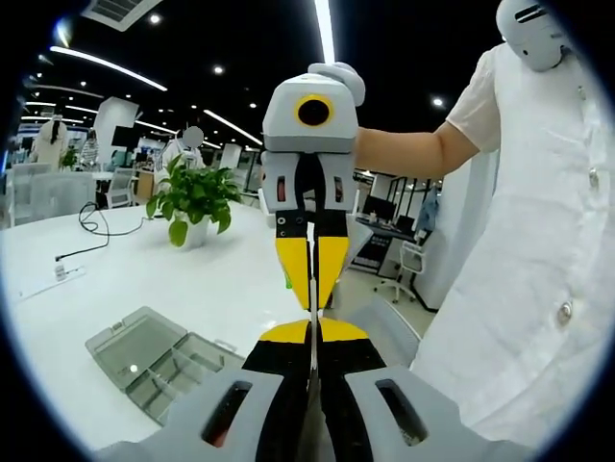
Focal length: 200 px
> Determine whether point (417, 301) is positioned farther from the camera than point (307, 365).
yes
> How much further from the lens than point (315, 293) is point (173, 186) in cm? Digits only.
45.3
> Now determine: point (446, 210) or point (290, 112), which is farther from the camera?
point (446, 210)
